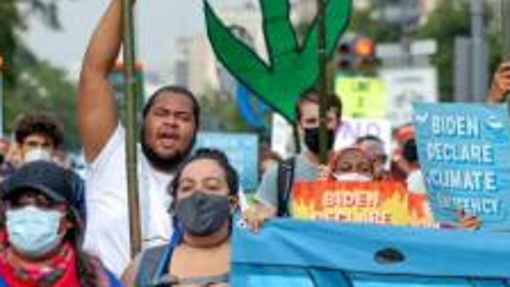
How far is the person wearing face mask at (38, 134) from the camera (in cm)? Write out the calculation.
Edges: (12, 138), (63, 138)
Real size ≈ 21.1 cm
Apparent size = 63 - 12 = 51 px
Focal length ≈ 3130 px
Depth = focal length × real size / apparent size = 3130 × 21.1 / 51 = 1295.0 cm
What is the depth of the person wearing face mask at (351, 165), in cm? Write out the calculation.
Edges: (330, 163), (374, 163)
Real size ≈ 16.7 cm
Apparent size = 374 - 330 = 44 px
Depth = focal length × real size / apparent size = 3130 × 16.7 / 44 = 1188.0 cm
